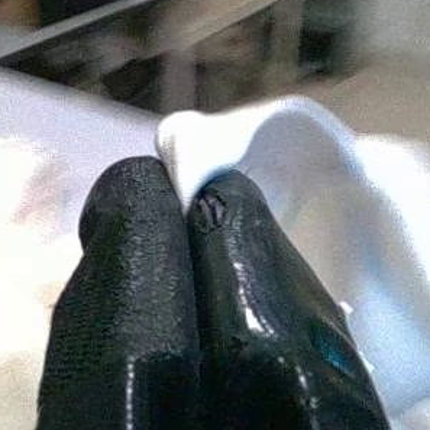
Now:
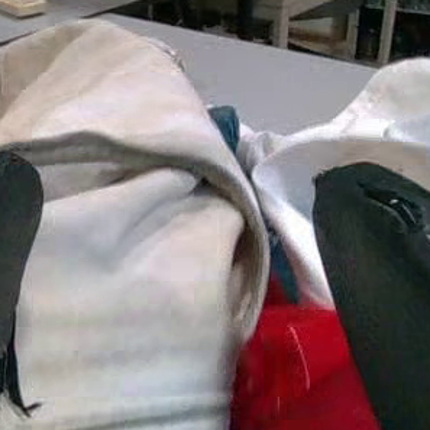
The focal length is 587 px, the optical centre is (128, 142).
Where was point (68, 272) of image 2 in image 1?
out of view
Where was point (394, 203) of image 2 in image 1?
on the gripper
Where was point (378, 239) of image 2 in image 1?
on the gripper
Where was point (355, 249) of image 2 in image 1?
on the gripper
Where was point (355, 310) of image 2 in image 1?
on the gripper
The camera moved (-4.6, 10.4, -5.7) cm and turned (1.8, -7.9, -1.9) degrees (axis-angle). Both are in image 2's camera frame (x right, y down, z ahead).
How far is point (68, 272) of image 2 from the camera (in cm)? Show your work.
Same point in image 1: out of view, so can't triangulate
Depth ≈ 12.0 cm
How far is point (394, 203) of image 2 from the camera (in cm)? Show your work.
Same point in image 1: it moves with the camera, so can't triangulate
Depth ≈ 8.1 cm
